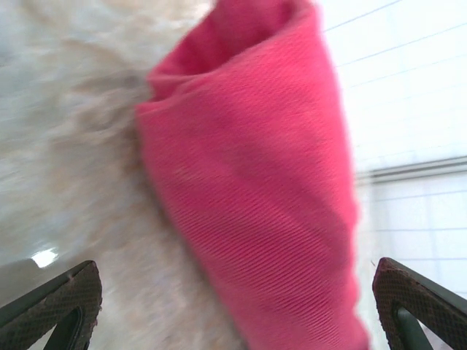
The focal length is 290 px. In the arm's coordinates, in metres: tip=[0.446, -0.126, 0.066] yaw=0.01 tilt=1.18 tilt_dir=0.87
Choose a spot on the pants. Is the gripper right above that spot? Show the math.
Pants: at (255, 205)
Where the gripper would land: (126, 274)
Offset right in the picture ≈ 0.006 m
Offset up in the picture ≈ 0.025 m
Picture right, in the arm's axes = (cos(yaw), sin(yaw)) = (cos(0.01), sin(0.01)) = (1.000, 0.010)
Picture up, in the arm's axes = (-sin(yaw), cos(yaw)) = (-0.010, 1.000)
Move = offset right × picture right + offset up × picture up = 0.006 × (1.000, 0.010) + 0.025 × (-0.010, 1.000) = (0.006, 0.025) m
New position = tip + move = (0.446, -0.126) + (0.006, 0.025) = (0.452, -0.101) m
Distance to move = √(0.006² + 0.025²) = 0.026 m
Lined up (within 0.02 m)? 0.026 ≥ 0.02, so no
